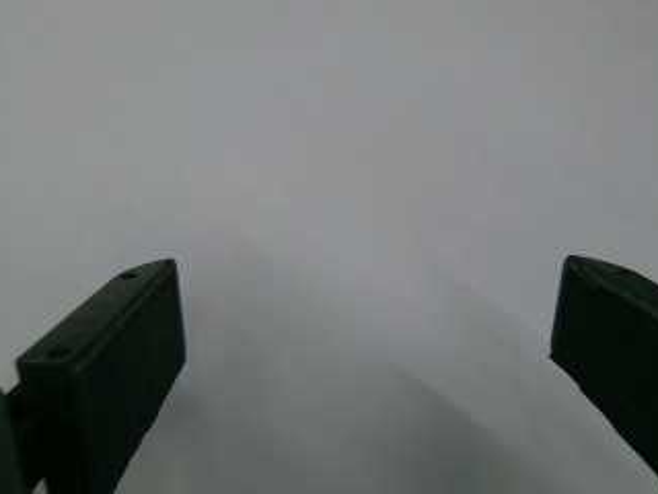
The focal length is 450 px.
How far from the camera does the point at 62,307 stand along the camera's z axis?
112 millimetres

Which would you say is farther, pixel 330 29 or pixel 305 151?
pixel 330 29

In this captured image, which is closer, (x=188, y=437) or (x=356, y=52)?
(x=188, y=437)

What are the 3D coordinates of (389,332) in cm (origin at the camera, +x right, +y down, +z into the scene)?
(1.8, 2.5, 13.0)

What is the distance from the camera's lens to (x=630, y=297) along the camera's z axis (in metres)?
0.075

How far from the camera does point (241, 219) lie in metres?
0.140

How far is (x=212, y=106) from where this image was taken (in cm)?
16.5

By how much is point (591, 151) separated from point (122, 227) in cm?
20.1

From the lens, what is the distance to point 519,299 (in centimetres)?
14.8

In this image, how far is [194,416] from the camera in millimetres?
105

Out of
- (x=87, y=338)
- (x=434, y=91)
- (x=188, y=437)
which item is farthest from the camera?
(x=434, y=91)

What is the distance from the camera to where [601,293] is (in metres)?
0.081

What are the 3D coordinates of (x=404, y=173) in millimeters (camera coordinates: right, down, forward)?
(28, -28, 169)

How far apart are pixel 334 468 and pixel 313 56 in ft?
0.538

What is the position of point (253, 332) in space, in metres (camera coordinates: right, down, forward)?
(-0.020, 0.023, 0.121)

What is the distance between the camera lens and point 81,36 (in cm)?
16.9

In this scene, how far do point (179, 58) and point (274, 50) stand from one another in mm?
41

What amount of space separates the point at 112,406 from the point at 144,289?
2.1 centimetres

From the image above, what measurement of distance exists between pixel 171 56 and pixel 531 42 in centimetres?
19.9

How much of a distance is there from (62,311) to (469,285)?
11.8cm

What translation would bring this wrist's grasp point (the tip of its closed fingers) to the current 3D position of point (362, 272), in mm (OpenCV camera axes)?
(1, 2, 27)

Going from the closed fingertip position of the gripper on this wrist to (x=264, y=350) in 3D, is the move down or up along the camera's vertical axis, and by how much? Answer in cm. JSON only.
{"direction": "down", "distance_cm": 2.1}

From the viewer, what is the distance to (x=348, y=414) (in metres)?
0.114

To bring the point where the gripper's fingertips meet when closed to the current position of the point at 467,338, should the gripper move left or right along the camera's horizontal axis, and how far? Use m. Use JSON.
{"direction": "right", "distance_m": 0.033}

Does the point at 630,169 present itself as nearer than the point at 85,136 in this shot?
No

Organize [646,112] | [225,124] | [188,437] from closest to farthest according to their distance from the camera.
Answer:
[188,437] < [225,124] < [646,112]

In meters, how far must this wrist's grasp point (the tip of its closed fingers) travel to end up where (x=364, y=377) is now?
0.030
